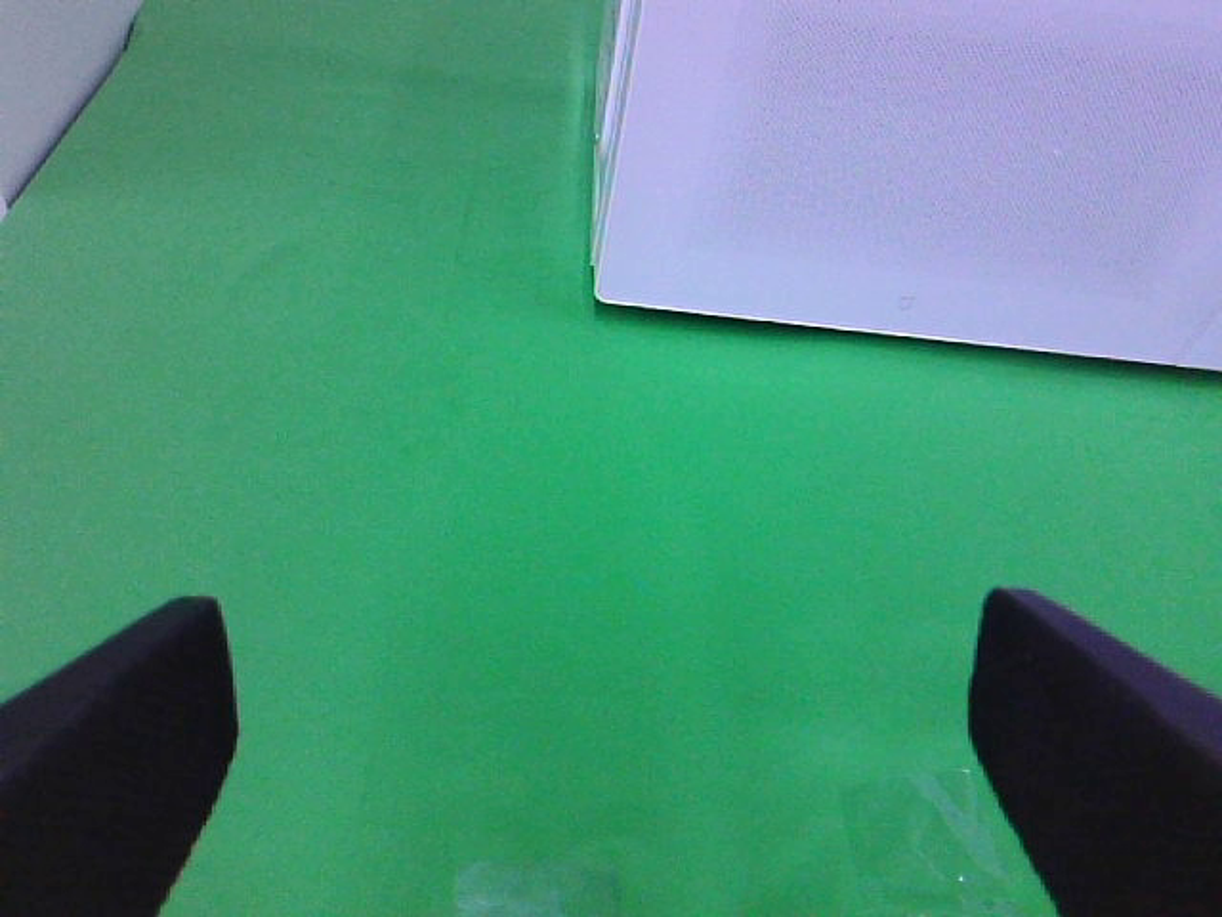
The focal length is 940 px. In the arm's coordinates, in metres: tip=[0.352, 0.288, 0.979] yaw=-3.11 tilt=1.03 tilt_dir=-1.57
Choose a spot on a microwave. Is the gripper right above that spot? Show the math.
Microwave: at (917, 172)
Going straight down, the gripper lands at: (562, 907)
Error right in the picture: about 0.113 m
Error up in the picture: about 0.215 m
Picture right, in the arm's axes = (cos(yaw), sin(yaw)) = (cos(-3.11), sin(-3.11)) = (-1.000, -0.032)
Picture up, in the arm's axes = (-sin(yaw), cos(yaw)) = (0.032, -1.000)
Move = error right * picture right + error up * picture up = 0.113 * (-1.000, -0.032) + 0.215 * (0.032, -1.000) = (-0.106, -0.219) m
Target = tip + move = (0.352, 0.288) + (-0.106, -0.219) = (0.246, 0.069) m
Length of the move = sqrt((-0.106)^2 + (-0.219)^2) = 0.243 m
Lined up (within 0.02 m)? 0.243 >= 0.02, so no
